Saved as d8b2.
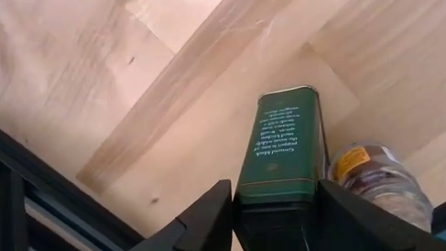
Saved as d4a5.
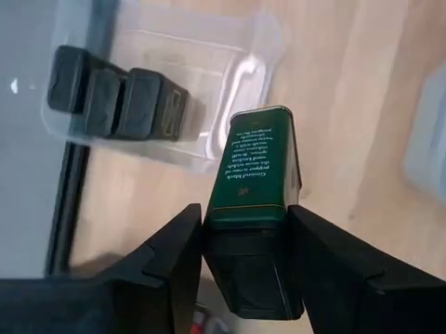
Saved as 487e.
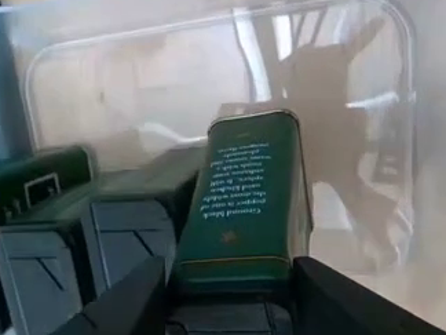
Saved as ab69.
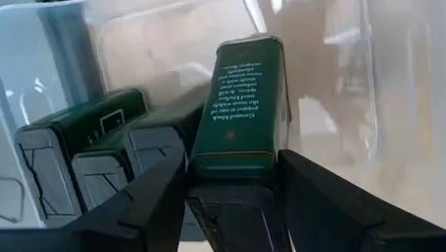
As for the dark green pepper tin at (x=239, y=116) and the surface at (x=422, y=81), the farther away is the surface at (x=422, y=81).
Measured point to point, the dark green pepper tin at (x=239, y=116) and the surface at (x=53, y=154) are 93 millimeters apart.
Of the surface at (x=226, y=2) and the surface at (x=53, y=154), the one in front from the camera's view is the surface at (x=53, y=154).
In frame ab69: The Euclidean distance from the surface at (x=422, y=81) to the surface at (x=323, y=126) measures 57 millimeters.
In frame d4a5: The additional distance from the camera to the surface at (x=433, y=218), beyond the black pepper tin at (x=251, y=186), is 193 millimeters.
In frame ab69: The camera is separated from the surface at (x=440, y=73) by 175 millimeters.
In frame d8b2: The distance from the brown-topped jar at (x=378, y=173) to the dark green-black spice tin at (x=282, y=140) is 62 millimeters.
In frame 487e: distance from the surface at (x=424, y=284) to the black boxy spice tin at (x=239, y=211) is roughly 128 millimeters
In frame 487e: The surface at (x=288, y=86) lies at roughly 193 millimeters from the camera.
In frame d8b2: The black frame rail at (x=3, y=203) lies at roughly 181 millimeters from the camera.
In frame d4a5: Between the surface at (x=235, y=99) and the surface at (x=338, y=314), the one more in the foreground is the surface at (x=338, y=314).
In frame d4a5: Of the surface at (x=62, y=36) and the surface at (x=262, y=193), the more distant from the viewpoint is the surface at (x=62, y=36).
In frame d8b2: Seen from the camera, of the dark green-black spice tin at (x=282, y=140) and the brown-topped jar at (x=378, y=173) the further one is the brown-topped jar.
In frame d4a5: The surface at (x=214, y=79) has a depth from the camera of 323 millimeters.
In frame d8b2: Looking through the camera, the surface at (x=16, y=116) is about 207 millimeters away.
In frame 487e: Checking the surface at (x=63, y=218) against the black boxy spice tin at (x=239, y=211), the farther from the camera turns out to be the surface at (x=63, y=218).
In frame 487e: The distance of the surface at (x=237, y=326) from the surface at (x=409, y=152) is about 126 millimeters.
